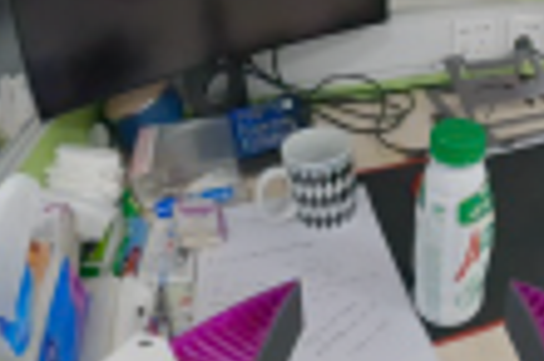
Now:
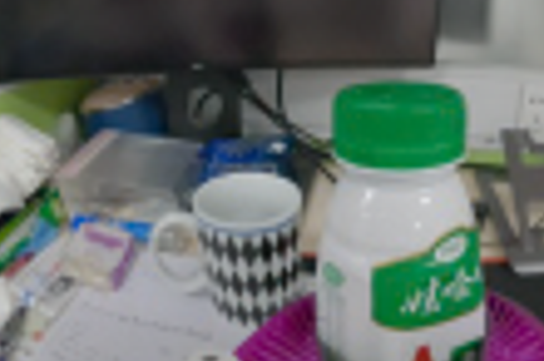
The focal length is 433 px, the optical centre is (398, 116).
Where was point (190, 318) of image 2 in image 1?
[292, 237]
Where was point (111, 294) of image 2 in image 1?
[224, 245]
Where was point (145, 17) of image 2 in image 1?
[171, 32]
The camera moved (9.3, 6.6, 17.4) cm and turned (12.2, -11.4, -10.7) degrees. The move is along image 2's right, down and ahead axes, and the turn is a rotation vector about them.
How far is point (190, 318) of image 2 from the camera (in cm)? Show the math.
In image 1: (292, 237)
Lens distortion: too large to triangulate
Estimated depth: about 27.8 cm
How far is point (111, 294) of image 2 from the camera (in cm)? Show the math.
In image 1: (224, 245)
Lens distortion: too large to triangulate
Estimated depth: about 27.9 cm
